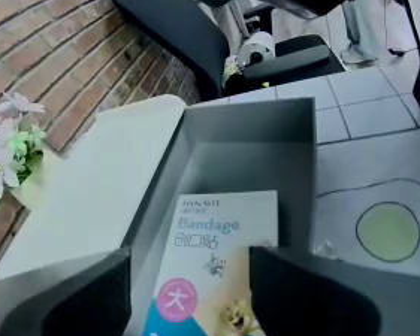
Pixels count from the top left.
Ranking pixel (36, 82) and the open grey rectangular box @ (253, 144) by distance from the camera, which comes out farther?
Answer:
pixel (36, 82)
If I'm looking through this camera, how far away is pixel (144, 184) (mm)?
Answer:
about 178 mm
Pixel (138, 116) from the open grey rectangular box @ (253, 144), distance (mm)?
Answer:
about 128 mm
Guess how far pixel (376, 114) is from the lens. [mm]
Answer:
about 207 mm
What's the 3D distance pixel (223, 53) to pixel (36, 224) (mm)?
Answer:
about 972 mm
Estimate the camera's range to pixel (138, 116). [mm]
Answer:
about 234 mm
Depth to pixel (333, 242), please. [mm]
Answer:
about 159 mm
